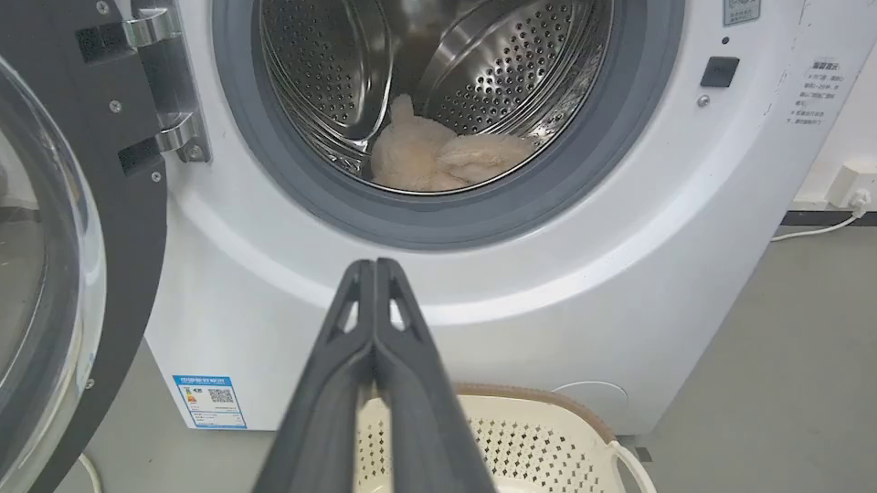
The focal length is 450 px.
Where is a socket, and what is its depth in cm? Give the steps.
Location: (861, 175)
Edges: (846, 207), (871, 162)
Span in the image = sqrt((871 - 846)^2 + (207 - 162)^2) = 51 px
Actual span: about 10.6 cm
Distance from the camera = focal length * actual span / span in the image = 450 * 10.6 / 51 = 93.5 cm
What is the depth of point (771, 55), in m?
0.31
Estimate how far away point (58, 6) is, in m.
0.24
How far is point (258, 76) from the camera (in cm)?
34.6
